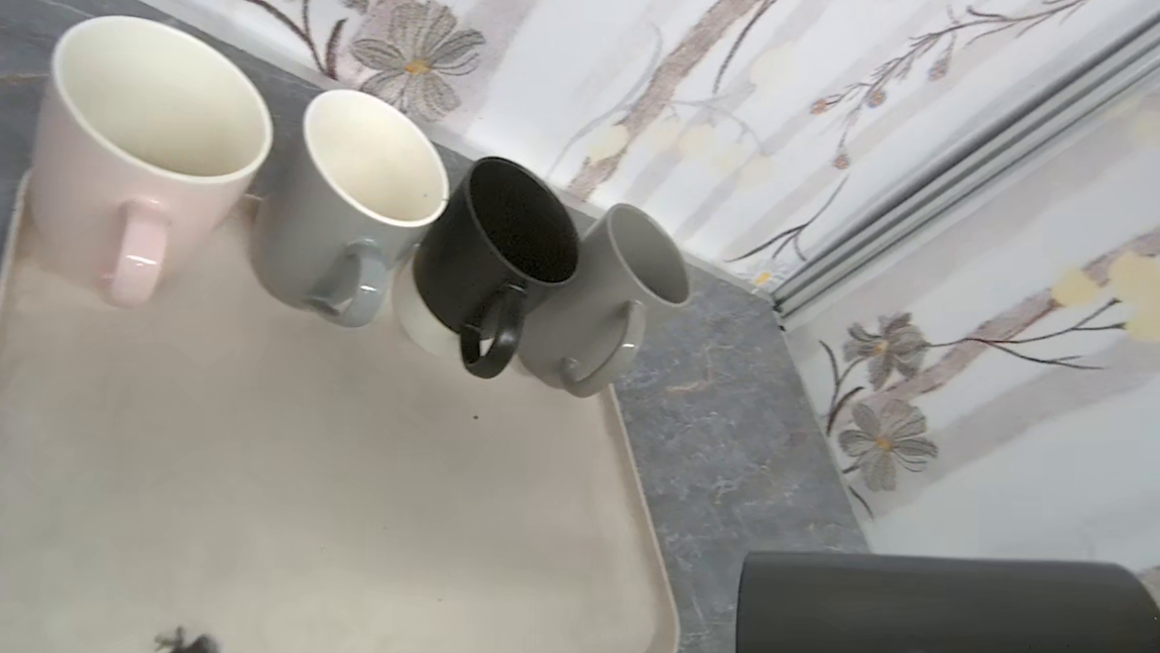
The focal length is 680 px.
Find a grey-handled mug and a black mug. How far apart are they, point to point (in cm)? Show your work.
Grey-handled mug: pixel (623, 292), depth ~ 42.2 cm
Black mug: pixel (469, 245), depth ~ 37.0 cm
Offset across the image ~ 9.4 cm
Depth offset = 42.2 - 37.0 = 5.2 cm
Total distance = sqrt(offset across the image**2 + depth offset**2) = sqrt(9.4**2 + 5.2**2) = 10.7 cm
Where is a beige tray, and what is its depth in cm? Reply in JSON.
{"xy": [227, 468], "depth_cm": 31.0}
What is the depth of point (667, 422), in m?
0.566
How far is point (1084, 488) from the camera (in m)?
0.639
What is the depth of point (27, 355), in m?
0.282
